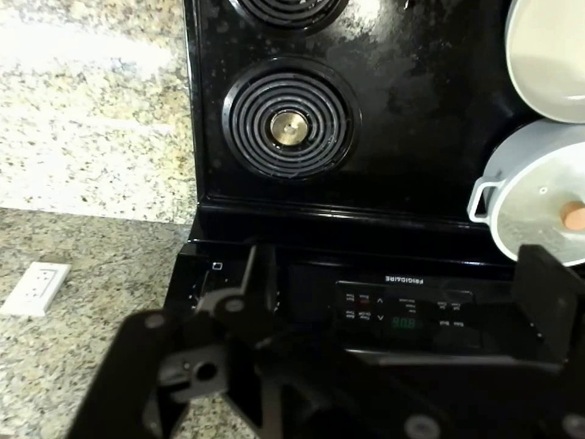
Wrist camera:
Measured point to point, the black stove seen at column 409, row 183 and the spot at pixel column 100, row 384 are 0.798 m apart.
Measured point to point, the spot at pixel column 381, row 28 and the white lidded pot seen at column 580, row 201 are 0.444 m apart.
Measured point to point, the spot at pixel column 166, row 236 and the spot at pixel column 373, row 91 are 0.515 m apart.
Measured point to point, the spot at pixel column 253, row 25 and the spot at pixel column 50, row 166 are 0.514 m apart.
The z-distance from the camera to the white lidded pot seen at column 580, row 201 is 0.737 m.
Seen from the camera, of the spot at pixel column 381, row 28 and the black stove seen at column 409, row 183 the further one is the black stove seen at column 409, row 183.
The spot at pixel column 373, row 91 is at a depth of 0.727 m.
